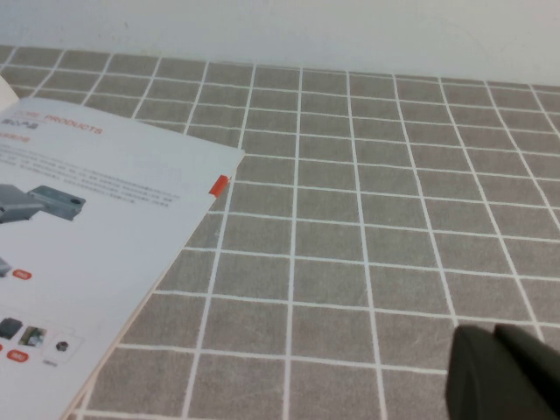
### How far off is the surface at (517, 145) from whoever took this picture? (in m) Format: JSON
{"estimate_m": 0.470}

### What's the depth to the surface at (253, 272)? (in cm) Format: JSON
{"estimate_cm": 33.0}

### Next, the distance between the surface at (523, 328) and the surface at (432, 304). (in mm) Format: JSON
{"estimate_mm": 52}

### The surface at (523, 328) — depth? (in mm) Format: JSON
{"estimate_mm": 312}

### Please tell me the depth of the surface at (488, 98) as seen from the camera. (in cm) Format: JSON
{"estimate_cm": 53.4}

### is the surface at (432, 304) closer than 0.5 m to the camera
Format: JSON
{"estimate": true}

